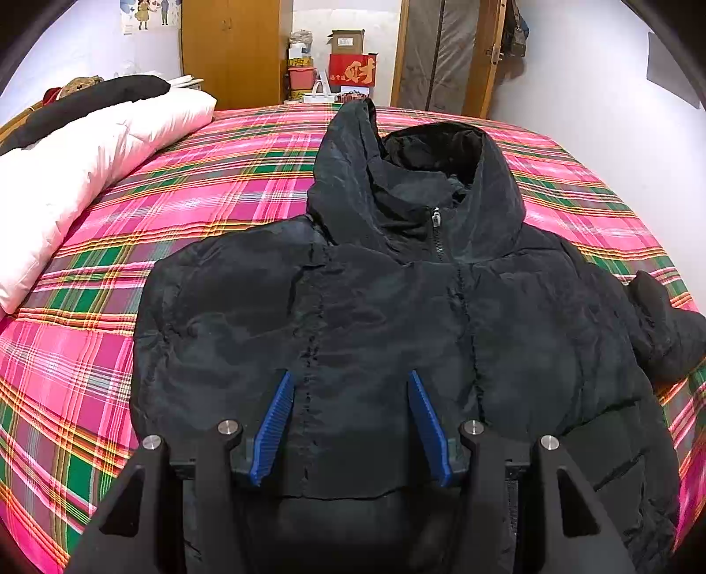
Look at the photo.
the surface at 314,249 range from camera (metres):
0.175
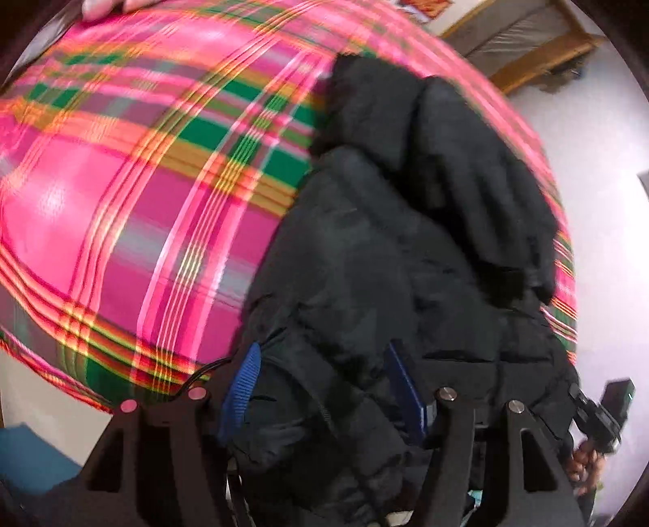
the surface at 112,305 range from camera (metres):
0.120
